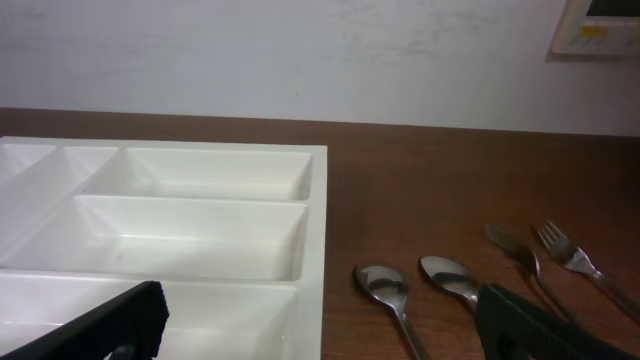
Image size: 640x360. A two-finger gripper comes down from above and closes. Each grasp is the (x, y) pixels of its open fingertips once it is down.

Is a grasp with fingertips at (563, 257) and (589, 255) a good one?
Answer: Yes

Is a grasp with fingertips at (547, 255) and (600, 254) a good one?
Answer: Yes

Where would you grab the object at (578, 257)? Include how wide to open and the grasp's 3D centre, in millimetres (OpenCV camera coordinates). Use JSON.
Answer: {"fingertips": [[558, 253], [589, 256]], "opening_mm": 31, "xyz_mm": [270, 80, 337]}

